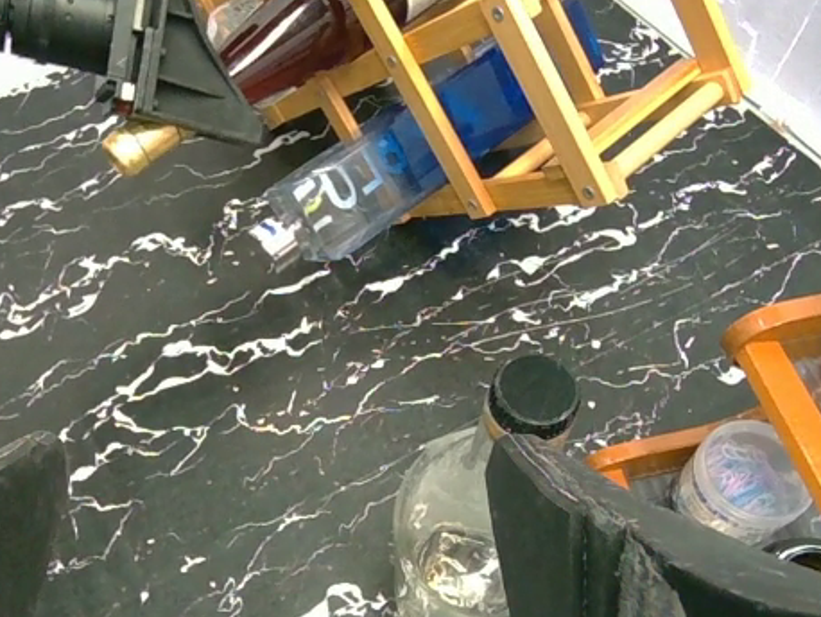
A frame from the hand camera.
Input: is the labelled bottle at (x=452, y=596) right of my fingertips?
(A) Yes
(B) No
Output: A
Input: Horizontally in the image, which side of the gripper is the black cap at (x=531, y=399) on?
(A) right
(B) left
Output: A
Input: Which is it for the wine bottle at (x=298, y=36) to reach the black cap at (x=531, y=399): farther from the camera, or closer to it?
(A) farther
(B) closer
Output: B
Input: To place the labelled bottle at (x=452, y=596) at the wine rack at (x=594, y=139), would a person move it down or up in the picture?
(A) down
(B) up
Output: B
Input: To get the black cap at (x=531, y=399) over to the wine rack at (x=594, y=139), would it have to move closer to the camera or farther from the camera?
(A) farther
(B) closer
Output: A
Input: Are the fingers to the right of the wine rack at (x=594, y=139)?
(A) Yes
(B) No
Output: B
